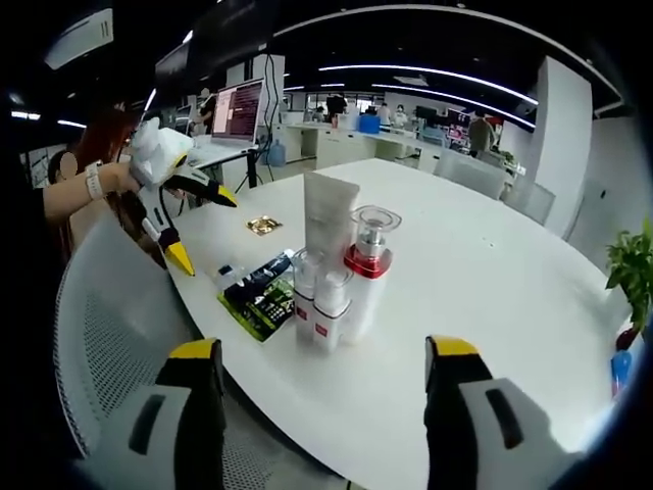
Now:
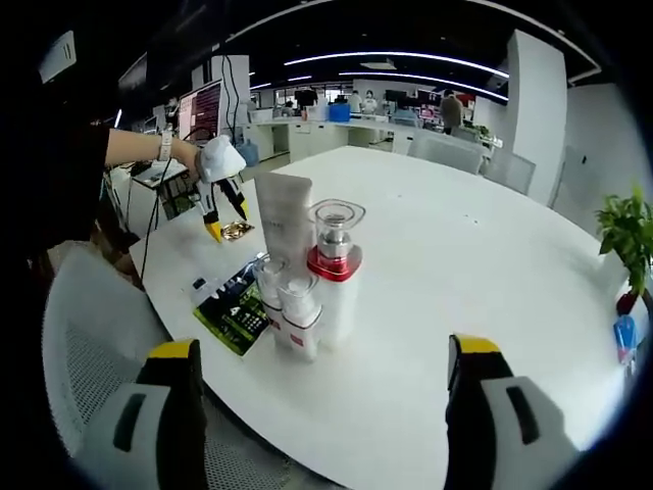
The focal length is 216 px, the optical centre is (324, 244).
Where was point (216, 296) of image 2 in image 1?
[242, 284]
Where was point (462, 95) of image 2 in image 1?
[491, 118]
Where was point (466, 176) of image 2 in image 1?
[488, 200]
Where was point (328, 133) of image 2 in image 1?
[356, 142]
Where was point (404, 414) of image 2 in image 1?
[408, 413]
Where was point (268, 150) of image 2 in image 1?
[296, 153]
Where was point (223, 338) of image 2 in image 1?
[245, 324]
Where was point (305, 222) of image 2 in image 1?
[347, 222]
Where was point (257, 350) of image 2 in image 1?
[278, 338]
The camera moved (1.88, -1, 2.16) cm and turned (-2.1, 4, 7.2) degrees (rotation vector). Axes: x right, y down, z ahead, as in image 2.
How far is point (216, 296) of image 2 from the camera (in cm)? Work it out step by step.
In image 1: (242, 284)
Lens distortion: too large to triangulate
Depth by eye ≈ 28.7 cm
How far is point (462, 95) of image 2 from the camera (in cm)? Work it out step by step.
In image 1: (491, 118)
Lens distortion: too large to triangulate
Depth by eye ≈ 337.9 cm
